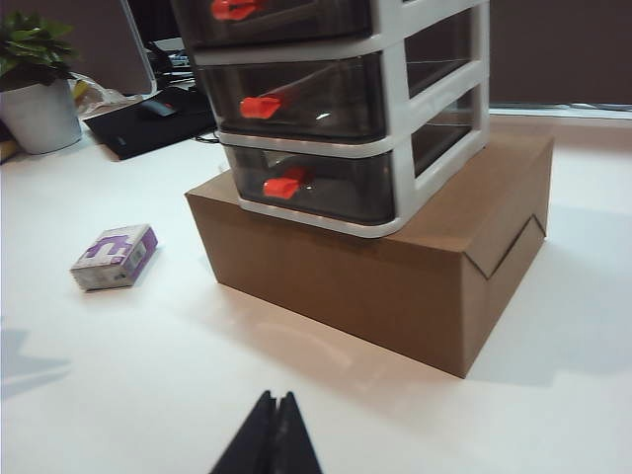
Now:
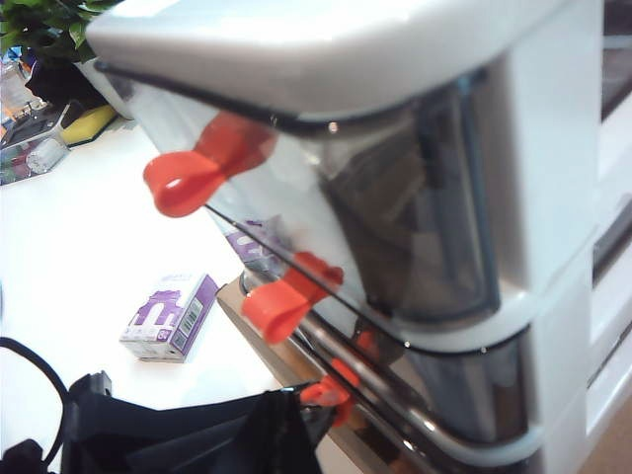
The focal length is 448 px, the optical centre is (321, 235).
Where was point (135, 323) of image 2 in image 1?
[87, 256]
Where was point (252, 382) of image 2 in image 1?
[199, 287]
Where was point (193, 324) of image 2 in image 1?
[139, 260]
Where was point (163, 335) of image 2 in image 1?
[117, 259]
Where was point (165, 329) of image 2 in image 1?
[118, 256]
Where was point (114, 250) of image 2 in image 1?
[38, 235]
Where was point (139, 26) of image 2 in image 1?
out of view
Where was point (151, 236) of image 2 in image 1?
[78, 223]
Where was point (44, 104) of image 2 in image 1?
out of view
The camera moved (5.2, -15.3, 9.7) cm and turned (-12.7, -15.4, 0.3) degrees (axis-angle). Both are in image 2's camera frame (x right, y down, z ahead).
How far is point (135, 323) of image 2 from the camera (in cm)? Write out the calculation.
Same point in image 1: (87, 256)
Lens distortion: small
With the camera's turn undone = (87, 256) rotated by (12.7, 15.4, -0.3) degrees = (222, 159)
Disparity in y = 159 - 323 = -164 px
Pixels from centre = 159 - 235 = -76 px
Depth = (focal length * move down - pixels from centre * move ahead) / disparity = (448 * (-15.3) - (-76) * 9.7) / (-164) = (-6854.4 - (-737.2)) / (-164) = -6117.2 / (-164) = 37.3 cm
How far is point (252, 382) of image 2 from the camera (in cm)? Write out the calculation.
Same point in image 1: (199, 287)
Lens distortion: small
With the camera's turn undone = (199, 287) rotated by (12.7, 15.4, -0.3) degrees = (323, 187)
Disparity in y = 187 - 382 = -195 px
Pixels from centre = 187 - 235 = -48 px
Depth = (focal length * move down - pixels from centre * move ahead) / disparity = (448 * (-15.3) - (-48) * 9.7) / (-195) = (-6854.4 - (-465.6)) / (-195) = -6388.8 / (-195) = 32.8 cm
